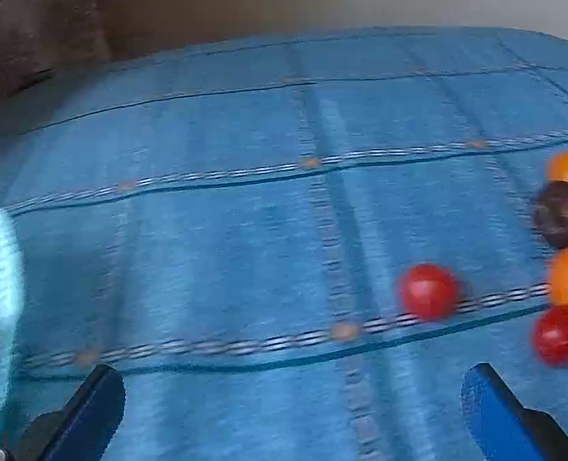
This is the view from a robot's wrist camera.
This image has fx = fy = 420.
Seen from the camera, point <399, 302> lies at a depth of 7.9 inches.
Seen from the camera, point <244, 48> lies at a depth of 18.0 inches.
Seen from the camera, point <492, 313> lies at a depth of 7.5 inches.
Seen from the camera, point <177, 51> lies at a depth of 18.7 inches.
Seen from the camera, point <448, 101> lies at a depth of 13.0 inches.
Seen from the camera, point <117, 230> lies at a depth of 9.7 inches.
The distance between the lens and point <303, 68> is 15.5 inches.
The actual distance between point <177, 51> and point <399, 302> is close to 16.4 inches.
